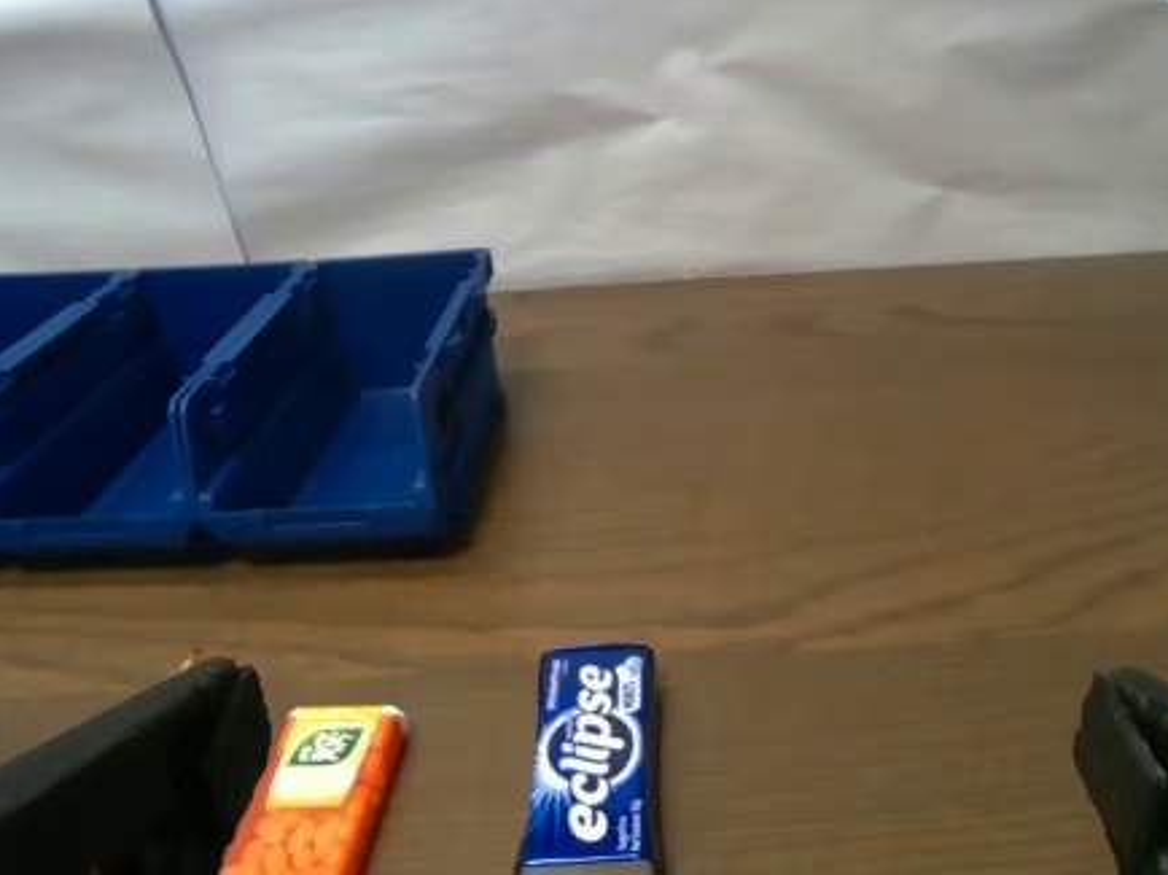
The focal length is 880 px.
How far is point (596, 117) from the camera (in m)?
0.558
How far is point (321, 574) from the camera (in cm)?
37.3
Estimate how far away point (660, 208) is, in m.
0.591
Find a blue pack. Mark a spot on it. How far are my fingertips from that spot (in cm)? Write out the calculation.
Where the fingertips would meet: pixel (681, 670), depth ≈ 9.9 cm
Blue pack: pixel (596, 739), depth ≈ 26.3 cm
Forward = object depth − fingertip depth = 26.3 − 9.9 = 16.4 cm
Right of the fingertips ≈ -2.5 cm
Down from the fingertips ≈ 7.1 cm
Straight-line distance = √(forward² + right² + down²) = √(16.4² + (-2.5)² + 7.1²) = 18.0 cm
